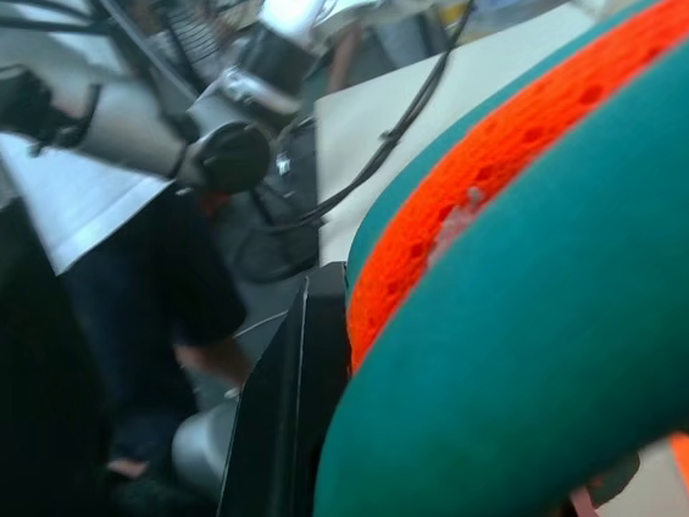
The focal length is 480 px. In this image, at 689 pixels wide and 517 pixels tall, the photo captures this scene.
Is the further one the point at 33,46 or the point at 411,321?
the point at 33,46

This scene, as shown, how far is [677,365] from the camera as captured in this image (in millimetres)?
44

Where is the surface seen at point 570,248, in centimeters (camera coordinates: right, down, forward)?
(2.1, -0.1, 4.6)

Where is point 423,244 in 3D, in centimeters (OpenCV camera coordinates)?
(1.0, -0.2, 6.1)

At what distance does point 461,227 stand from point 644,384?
0.079ft

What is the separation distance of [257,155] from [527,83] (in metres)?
0.313

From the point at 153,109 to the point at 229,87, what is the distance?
0.060 metres

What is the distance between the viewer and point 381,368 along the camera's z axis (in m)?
0.055

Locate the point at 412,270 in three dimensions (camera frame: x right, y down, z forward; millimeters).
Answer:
(9, 1, 61)

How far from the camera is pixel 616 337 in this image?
0.144 ft

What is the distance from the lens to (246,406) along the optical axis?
6.6 cm

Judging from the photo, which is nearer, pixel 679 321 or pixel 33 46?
pixel 679 321

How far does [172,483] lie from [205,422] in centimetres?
5.4

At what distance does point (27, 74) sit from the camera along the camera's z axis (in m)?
0.268

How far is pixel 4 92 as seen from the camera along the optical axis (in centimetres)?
26.1

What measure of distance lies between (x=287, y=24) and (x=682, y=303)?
0.338 m

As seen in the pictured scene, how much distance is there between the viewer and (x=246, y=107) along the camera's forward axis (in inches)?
13.89

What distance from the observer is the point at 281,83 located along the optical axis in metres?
0.350

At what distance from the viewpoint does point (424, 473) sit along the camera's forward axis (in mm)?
49

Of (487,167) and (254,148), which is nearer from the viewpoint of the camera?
(487,167)
